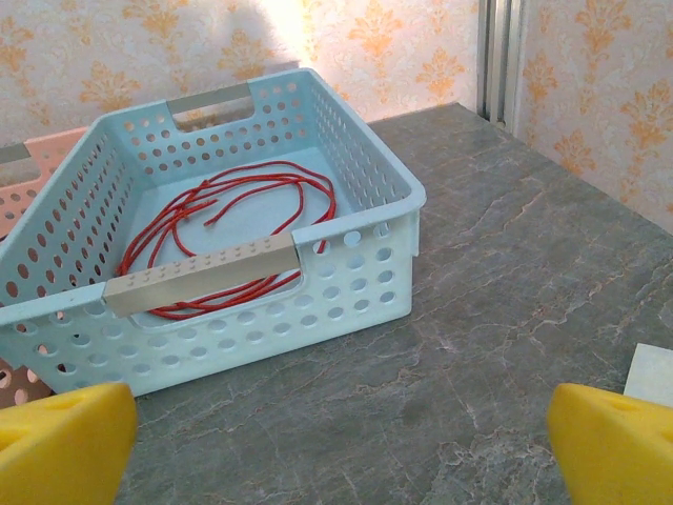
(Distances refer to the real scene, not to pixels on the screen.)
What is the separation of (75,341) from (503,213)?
0.279 metres

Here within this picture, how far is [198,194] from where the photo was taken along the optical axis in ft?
1.321

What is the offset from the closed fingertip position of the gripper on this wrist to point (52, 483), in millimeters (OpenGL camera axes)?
(-49, -4, 24)

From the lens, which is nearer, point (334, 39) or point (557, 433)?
point (557, 433)

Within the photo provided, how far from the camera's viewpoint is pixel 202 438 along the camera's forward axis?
0.654ft

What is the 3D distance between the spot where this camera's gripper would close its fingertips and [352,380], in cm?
12.4

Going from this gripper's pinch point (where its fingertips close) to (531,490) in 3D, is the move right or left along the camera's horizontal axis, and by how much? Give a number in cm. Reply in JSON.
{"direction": "right", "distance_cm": 7.4}

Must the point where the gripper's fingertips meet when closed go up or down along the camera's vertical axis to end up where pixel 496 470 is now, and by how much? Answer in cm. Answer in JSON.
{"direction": "down", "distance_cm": 5.6}

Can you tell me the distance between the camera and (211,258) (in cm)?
17.2

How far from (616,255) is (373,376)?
17.1 cm

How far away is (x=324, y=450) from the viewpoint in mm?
185

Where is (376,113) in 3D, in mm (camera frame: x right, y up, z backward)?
(43, 163, -493)

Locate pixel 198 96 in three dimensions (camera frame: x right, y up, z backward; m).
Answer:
(-0.138, 0.148, -0.395)

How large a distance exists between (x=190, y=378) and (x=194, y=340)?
1.22 inches

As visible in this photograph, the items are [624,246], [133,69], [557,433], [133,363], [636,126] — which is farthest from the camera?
[133,69]

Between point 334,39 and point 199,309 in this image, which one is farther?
point 334,39

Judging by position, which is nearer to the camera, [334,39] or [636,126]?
[636,126]

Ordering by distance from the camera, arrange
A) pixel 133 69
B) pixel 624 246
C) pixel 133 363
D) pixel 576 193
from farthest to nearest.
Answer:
1. pixel 133 69
2. pixel 576 193
3. pixel 624 246
4. pixel 133 363

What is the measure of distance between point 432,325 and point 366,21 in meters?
0.352

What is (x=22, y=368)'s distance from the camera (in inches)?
8.36

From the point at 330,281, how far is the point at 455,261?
10.7 cm

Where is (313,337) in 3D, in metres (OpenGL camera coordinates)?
(-0.015, -0.048, -0.226)

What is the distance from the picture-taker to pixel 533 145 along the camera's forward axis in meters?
0.475

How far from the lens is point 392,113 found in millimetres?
497

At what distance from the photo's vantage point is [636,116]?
0.337 meters

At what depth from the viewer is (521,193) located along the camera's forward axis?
0.323m

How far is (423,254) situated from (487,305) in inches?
2.40
